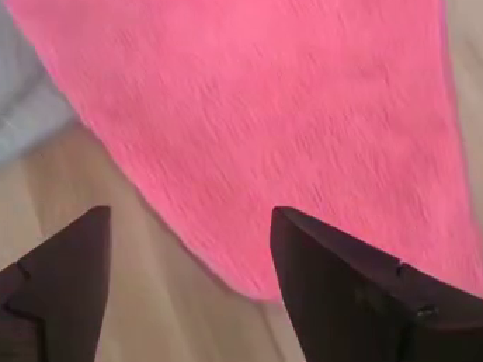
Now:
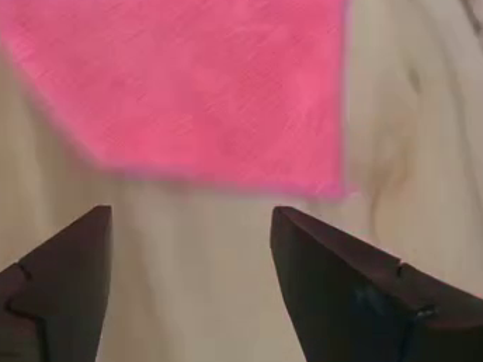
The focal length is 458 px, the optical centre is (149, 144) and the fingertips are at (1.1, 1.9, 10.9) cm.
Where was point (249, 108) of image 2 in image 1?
[389, 222]
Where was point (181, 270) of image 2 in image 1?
out of view
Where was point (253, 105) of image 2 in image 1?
[392, 219]
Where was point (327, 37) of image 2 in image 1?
[448, 147]
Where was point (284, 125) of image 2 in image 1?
[428, 237]
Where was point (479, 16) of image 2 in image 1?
out of view
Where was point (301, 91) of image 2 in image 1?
[435, 203]
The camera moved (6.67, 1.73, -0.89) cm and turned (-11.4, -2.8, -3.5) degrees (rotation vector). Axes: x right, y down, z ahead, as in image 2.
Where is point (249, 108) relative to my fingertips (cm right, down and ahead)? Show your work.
Same point in image 1: (389, 222)
Lens distortion: small
Corrected for the turn = (389, 222) rotated by (11.4, 2.8, 3.5) degrees = (411, 146)
Parallax in x = 411 - 249 = 162 px
Pixels from centre = 411 - 149 = 262 px
Depth = (focal length * move right - pixels from centre * move ahead) / parallax = (458 * 6.67 - 262 * (-0.89)) / 162 = (3054.86 - (-233.18)) / 162 = 3288.04 / 162 = 20.3 cm
Right of the camera = (x - centre x) * depth / focal length = (249 - 149) * 20.3 / 458 = 4.4 cm
Down from the camera = (y - centre y) * depth / focal length = (108 - 144) * 20.3 / 458 = -1.6 cm
From the fingertips = (right, down, depth) - fingertips = (4.4, -1.6, 20.3) - (1.1, 1.9, 10.9) = (3.3, -3.5, 9.4) cm
Between the fingers? no
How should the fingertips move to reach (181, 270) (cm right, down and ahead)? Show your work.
Same point in image 1: out of view, so can't triangulate
Estimated depth ≈ 20.1 cm
Right of the camera = (x - centre x) * depth / focal length = (181 - 149) * 20.1 / 458 = 1.4 cm
Down from the camera = (y - centre y) * depth / focal length = (270 - 144) * 20.1 / 458 = 5.5 cm
From the fingertips = (right, down, depth) - fingertips = (1.4, 5.5, 20.1) - (1.1, 1.9, 10.9) = (0.3, 3.6, 9.2) cm
Between the fingers? no
